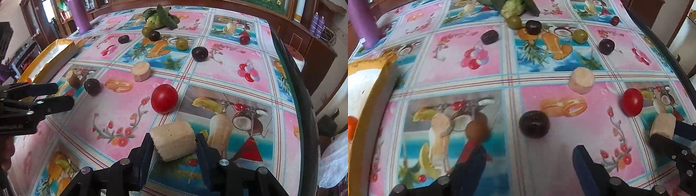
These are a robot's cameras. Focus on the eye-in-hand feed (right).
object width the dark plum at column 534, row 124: 2.8 cm
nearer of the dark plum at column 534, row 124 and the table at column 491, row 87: the dark plum
